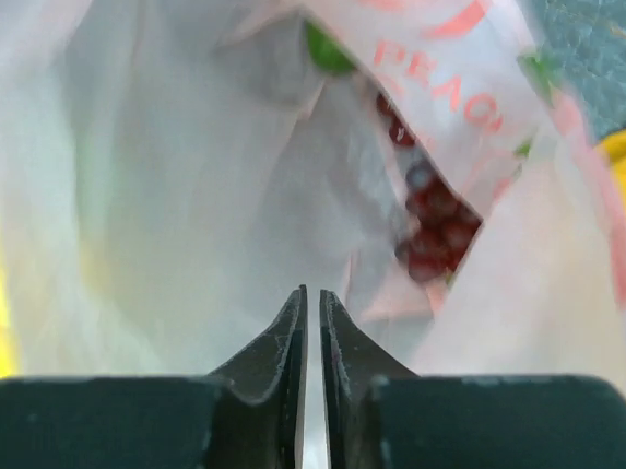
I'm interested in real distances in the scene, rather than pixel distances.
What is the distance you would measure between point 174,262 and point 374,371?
26.2cm

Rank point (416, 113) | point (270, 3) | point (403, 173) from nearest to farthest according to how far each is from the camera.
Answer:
point (416, 113), point (270, 3), point (403, 173)

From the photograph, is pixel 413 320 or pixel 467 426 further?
pixel 413 320

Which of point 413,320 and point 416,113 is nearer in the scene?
point 416,113

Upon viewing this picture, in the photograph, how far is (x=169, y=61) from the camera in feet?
0.936

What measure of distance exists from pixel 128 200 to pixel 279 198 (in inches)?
4.18

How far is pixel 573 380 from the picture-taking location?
34mm

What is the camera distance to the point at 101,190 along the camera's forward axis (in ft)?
0.976

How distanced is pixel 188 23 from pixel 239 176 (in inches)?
4.10

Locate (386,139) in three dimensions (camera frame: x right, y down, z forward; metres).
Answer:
(0.053, -0.069, 0.310)

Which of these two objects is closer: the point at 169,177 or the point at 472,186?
the point at 472,186

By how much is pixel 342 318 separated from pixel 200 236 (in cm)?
22.3

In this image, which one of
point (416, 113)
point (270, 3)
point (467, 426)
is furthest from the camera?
point (270, 3)

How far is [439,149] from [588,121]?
0.188m

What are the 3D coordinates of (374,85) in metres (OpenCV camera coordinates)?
(0.043, -0.104, 0.299)

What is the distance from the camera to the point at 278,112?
0.299 meters

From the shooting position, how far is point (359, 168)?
1.029 feet

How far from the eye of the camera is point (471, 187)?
21.3cm

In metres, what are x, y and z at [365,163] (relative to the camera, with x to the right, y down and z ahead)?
(0.038, -0.052, 0.313)

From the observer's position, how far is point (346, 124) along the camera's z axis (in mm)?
305

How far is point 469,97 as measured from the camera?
0.623 ft

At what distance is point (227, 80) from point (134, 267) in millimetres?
149

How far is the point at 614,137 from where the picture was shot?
31.9cm
